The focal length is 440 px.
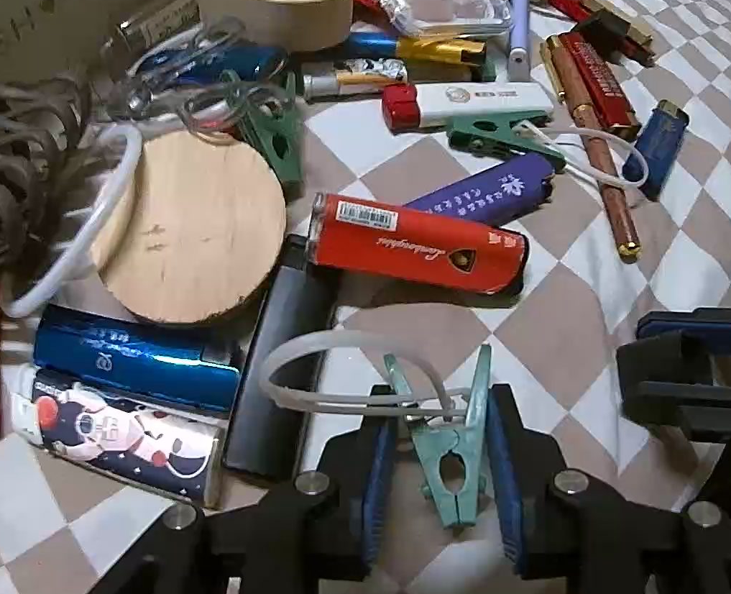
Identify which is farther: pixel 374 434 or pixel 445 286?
pixel 445 286

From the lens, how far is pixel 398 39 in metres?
0.175

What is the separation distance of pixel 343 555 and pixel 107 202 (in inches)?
4.36

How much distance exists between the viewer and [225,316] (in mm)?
130

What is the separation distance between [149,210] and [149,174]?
0.043 feet

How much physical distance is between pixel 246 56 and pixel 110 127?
0.201ft

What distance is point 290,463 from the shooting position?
0.121 meters

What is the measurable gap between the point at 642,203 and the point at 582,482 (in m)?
0.154

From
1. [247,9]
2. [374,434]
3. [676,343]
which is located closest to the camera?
[374,434]

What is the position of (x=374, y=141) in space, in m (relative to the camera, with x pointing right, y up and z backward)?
(0.003, 0.063, -0.172)

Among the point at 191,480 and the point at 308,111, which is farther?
the point at 308,111

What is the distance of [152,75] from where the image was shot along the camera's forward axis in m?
0.151

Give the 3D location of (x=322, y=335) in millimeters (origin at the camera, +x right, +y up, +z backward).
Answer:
(-12, -10, -118)

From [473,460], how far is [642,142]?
0.174 meters

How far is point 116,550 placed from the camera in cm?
10.7

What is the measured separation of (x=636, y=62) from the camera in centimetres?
21.7

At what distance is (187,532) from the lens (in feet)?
0.222

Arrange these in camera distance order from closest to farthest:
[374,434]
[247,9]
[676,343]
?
[374,434]
[676,343]
[247,9]

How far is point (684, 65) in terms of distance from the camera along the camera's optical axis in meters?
0.223

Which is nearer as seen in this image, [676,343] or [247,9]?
[676,343]

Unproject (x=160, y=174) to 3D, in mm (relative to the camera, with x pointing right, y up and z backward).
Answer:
(-69, 39, -132)

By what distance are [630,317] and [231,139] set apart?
163 millimetres

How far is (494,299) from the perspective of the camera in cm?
14.9
